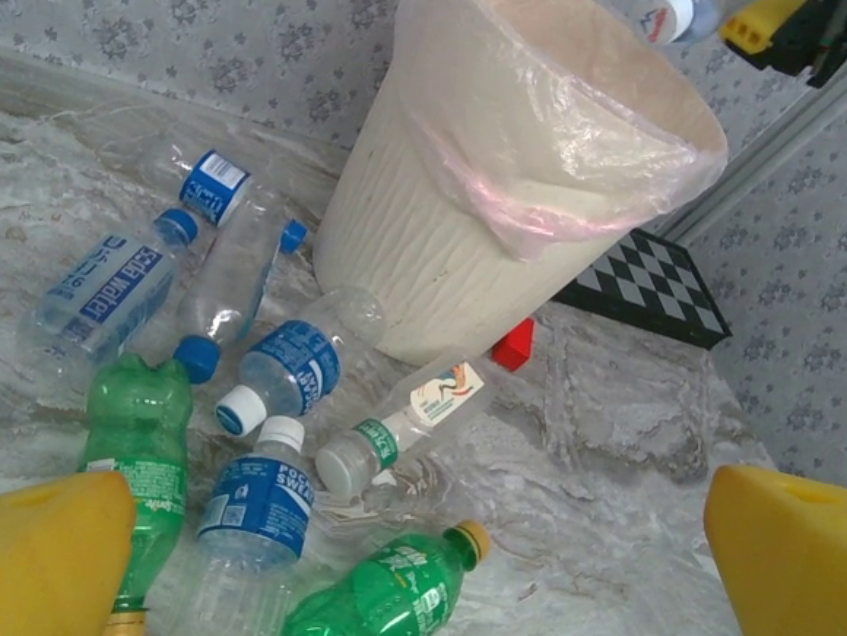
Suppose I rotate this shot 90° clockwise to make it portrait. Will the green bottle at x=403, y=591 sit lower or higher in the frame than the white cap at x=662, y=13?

Higher.

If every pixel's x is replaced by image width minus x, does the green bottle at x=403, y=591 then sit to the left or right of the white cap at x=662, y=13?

Right.

